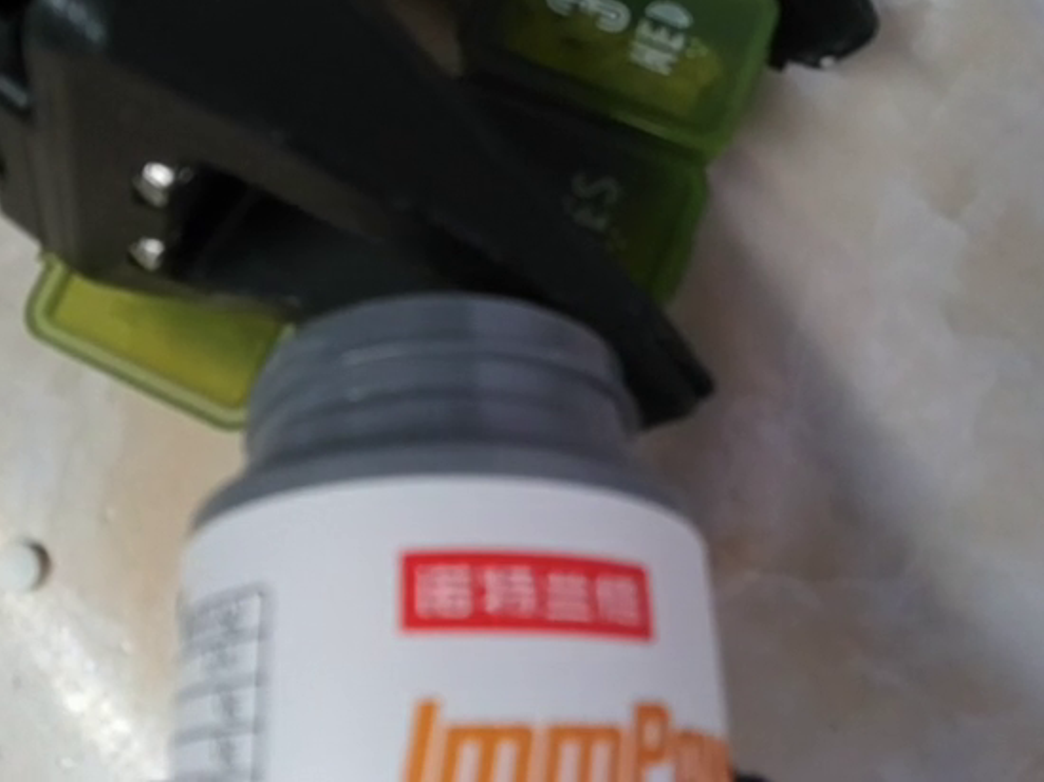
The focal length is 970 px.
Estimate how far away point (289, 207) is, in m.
0.124
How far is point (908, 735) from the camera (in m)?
0.128
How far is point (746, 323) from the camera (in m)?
0.144
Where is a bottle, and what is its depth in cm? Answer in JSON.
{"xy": [445, 587], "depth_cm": 6.7}
